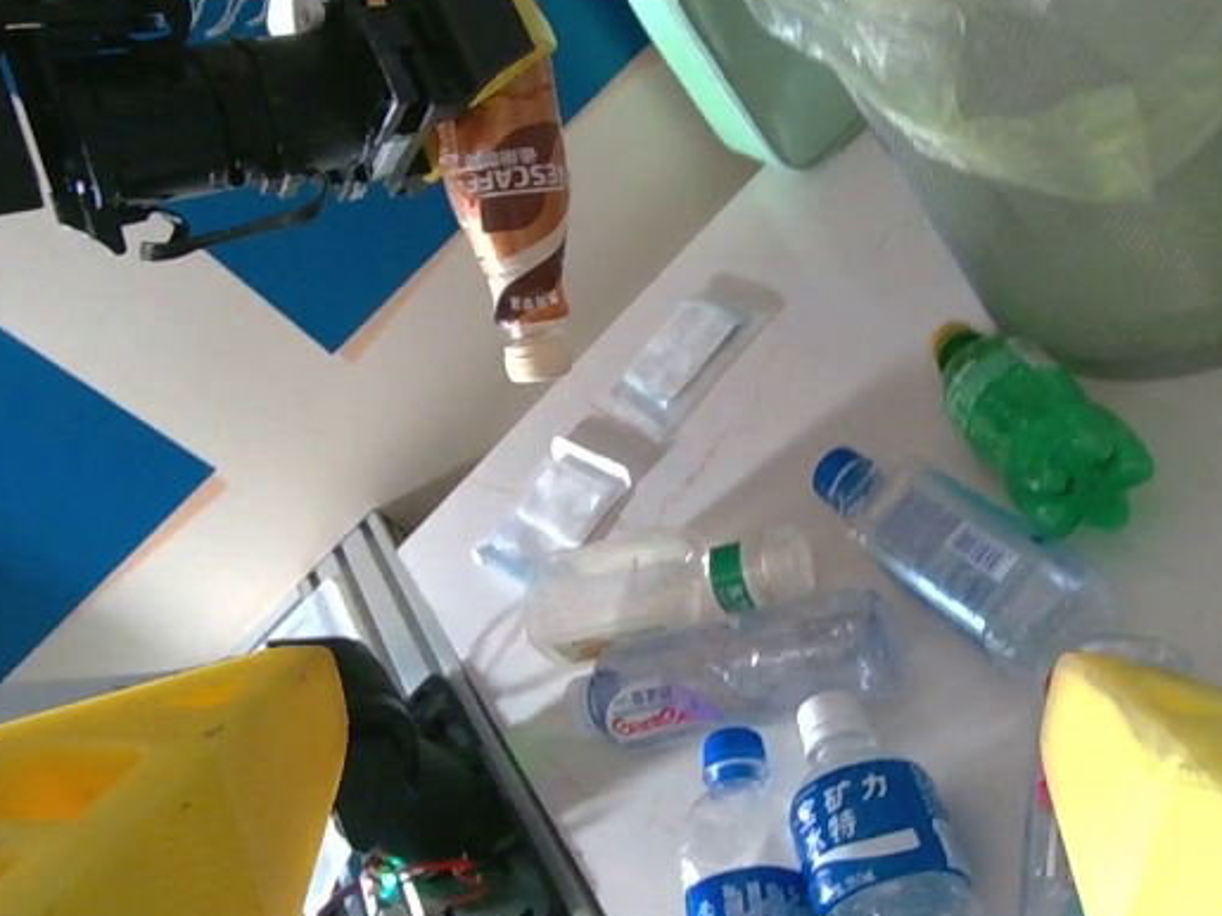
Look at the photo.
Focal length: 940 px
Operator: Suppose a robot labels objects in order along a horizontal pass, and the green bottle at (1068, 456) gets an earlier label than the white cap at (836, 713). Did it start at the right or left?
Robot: right
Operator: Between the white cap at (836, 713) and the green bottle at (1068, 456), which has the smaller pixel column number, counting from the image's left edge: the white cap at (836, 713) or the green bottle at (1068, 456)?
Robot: the white cap
